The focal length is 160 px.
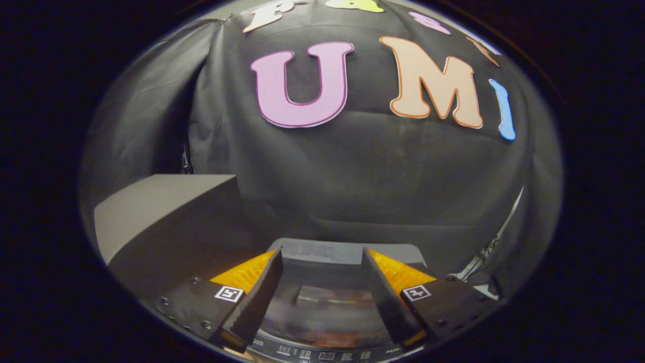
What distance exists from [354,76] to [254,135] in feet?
1.15

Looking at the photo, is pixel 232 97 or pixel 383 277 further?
pixel 232 97

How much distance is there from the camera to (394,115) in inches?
14.05

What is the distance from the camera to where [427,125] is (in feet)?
1.15

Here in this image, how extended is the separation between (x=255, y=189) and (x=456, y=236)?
840 mm

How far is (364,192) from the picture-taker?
18.96 inches

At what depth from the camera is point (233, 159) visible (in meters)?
0.50

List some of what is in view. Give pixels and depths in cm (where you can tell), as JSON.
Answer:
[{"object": "control panel", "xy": [328, 355]}, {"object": "grey box-like block", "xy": [161, 212]}, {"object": "washing machine", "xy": [347, 251], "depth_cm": 37.2}, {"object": "black cloth wall", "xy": [363, 171], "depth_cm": 45.1}, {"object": "thin light stand", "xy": [486, 251]}]

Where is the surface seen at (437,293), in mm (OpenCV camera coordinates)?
(61, 66, 56)

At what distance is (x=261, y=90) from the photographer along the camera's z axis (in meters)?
0.38

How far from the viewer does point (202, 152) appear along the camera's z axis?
480mm

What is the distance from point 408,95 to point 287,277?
57.3 cm

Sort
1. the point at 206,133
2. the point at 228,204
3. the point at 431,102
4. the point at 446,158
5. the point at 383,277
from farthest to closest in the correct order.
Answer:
the point at 206,133
the point at 446,158
the point at 431,102
the point at 228,204
the point at 383,277

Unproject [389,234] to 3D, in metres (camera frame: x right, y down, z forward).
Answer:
(0.221, 0.186, 0.532)

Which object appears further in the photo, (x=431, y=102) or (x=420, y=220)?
(x=420, y=220)

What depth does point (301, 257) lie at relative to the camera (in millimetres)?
352

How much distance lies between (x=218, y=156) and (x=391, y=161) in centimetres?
57.3

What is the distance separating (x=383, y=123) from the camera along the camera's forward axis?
374 millimetres
